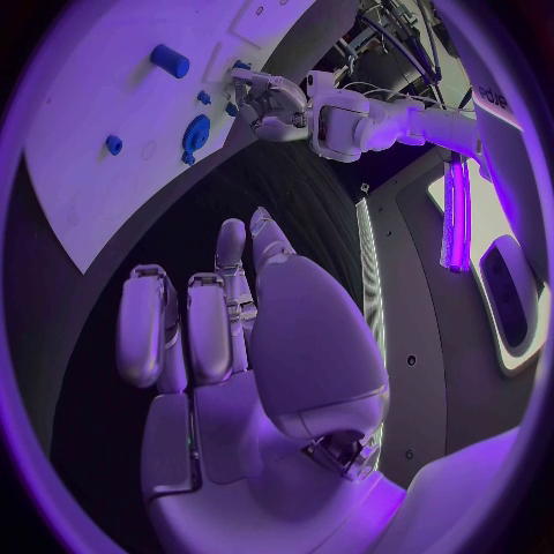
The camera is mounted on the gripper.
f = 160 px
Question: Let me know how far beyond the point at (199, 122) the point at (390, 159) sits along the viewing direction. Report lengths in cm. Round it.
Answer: 192

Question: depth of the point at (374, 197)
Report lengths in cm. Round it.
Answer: 250

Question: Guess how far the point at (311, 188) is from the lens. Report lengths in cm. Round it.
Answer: 149

